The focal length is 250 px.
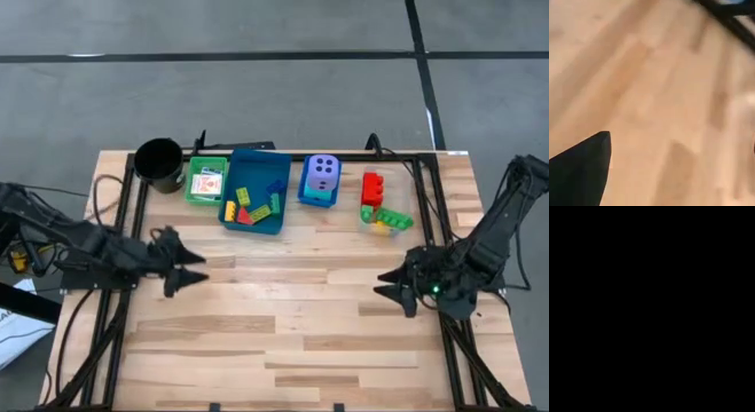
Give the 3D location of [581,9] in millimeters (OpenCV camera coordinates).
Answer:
(-109, -145, 395)

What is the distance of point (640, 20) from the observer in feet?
1.53

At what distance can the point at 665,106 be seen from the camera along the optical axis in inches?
15.20

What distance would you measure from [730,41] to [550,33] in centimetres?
46.3

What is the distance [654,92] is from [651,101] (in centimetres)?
2.0

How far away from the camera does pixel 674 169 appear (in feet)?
1.09

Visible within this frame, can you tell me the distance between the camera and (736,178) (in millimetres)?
386

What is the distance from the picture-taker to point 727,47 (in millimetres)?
620

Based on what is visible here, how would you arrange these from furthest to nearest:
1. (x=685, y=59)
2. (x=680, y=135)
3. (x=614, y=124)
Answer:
(x=685, y=59), (x=680, y=135), (x=614, y=124)

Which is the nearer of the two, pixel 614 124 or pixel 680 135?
pixel 614 124

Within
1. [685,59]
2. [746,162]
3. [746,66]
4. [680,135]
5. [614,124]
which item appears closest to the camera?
[614,124]

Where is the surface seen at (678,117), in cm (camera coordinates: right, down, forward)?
(4.1, 2.1, 38.9)

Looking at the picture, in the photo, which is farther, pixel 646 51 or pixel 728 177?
pixel 646 51

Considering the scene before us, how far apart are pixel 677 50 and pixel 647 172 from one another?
0.860ft

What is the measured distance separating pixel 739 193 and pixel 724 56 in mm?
326

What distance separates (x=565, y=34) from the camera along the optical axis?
350mm

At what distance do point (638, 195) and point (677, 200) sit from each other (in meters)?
0.05

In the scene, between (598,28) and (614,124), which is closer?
(614,124)

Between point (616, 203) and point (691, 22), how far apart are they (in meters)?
0.45

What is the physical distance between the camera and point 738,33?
2.229 feet

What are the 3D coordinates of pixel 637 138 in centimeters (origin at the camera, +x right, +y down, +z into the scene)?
(-1.9, 4.5, 32.5)

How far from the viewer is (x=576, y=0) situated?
1.315ft

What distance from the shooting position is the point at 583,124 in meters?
0.29
